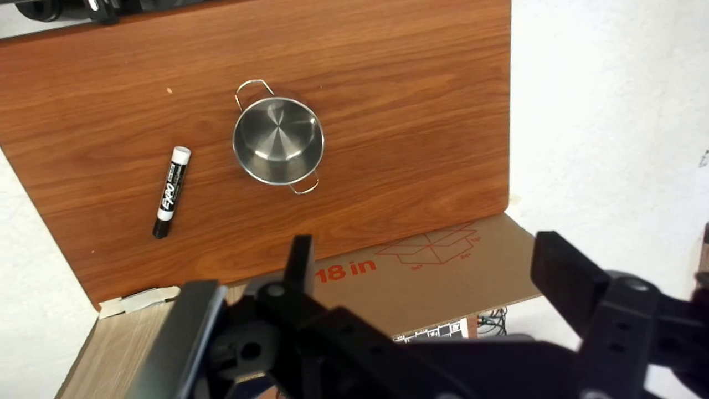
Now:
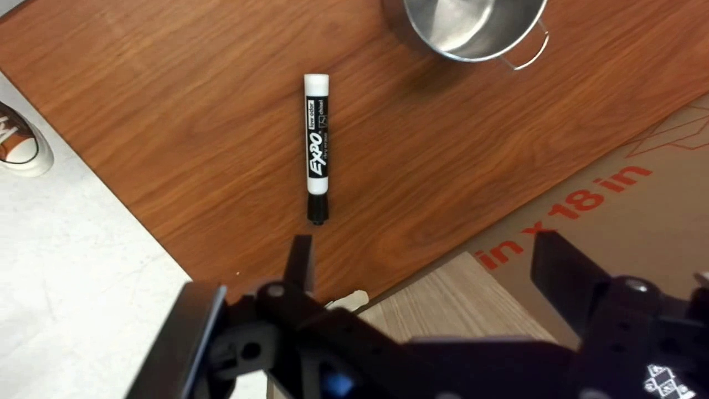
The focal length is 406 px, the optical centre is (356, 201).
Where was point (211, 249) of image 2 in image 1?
[77, 230]
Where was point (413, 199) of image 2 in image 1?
[231, 239]
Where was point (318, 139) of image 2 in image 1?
[171, 188]
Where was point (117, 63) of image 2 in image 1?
[47, 100]
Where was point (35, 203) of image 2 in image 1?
out of view
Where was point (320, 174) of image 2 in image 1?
[167, 209]
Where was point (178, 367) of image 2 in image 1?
on the gripper
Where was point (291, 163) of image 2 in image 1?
[151, 194]
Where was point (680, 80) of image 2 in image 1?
[419, 218]
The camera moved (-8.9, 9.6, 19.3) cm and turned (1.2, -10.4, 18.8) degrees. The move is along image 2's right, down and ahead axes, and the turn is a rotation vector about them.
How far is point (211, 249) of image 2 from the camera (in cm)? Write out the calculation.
In image 1: (77, 230)
Lens distortion: small
With the camera's turn undone = (77, 230) rotated by (-1.2, 10.4, -18.8) degrees = (195, 304)
Parallax in y = 304 − 249 = 55 px
Pixels from centre = 304 − 201 = 103 px
Depth = (focal length × move down − pixels from centre × move ahead) ÷ parallax = (406 × 9.6 − 103 × 19.3) ÷ 55 = (3897.6 − 1987.9) ÷ 55 = 1909.7 ÷ 55 = 34.7 cm
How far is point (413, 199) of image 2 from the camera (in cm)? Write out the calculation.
In image 1: (231, 239)
Lens distortion: small
With the camera's turn undone = (231, 239) rotated by (-1.2, 10.4, -18.8) degrees = (326, 271)
Parallax in x = 326 − 413 = -87 px
Pixels from centre = 326 − 356 = -30 px
Depth = (focal length × move right − pixels from centre × move ahead) ÷ parallax = (406 × (-8.9) − (-30) × 19.3) ÷ (-87) = (-3613.4 − (-579)) ÷ (-87) = -3034.4 ÷ (-87) = 34.9 cm
